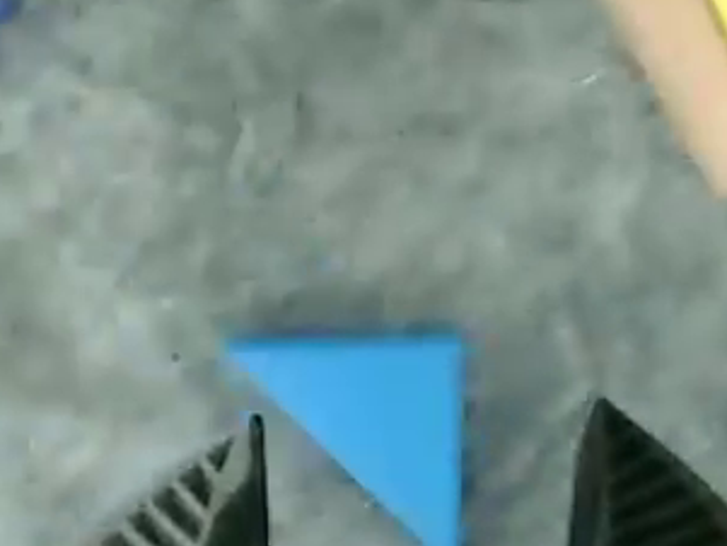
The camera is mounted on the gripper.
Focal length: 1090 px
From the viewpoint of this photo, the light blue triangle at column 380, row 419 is 0.157 m away.
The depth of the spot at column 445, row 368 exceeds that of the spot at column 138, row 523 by 0.049 m.
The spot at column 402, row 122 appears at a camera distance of 0.158 m.
